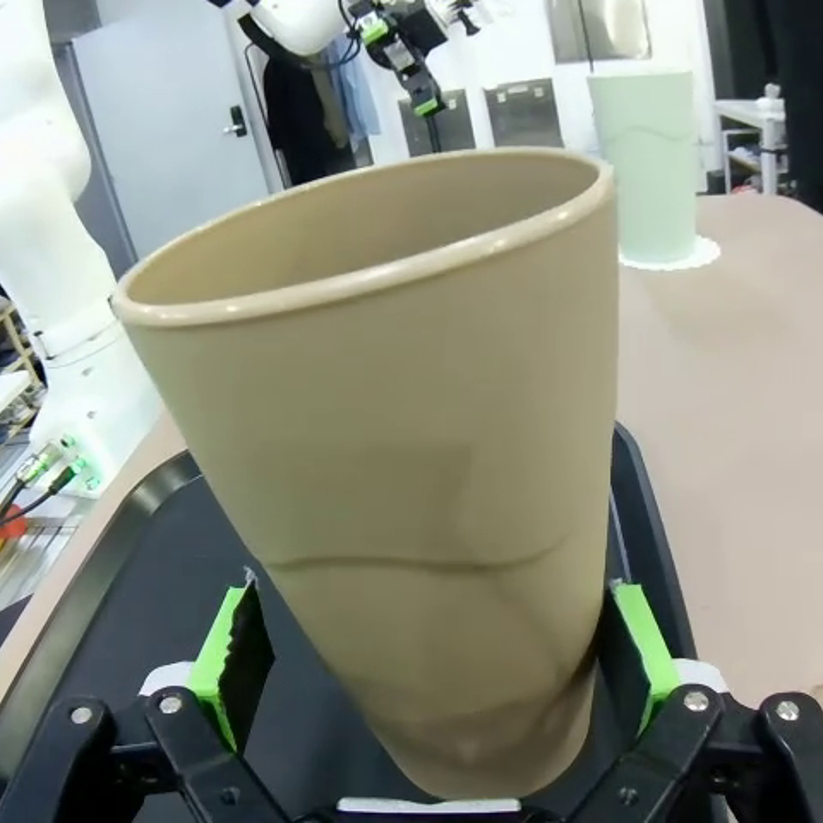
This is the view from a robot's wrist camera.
[request] If a crop mistakenly cut the part of the black tray at (134,612) out of the photo, which half was removed, left or right?
[reply] Left.
[request] If you cut the picture in two and binned the half without the part of the black tray at (134,612), which half, left or right, did you bin?
[reply] Right.
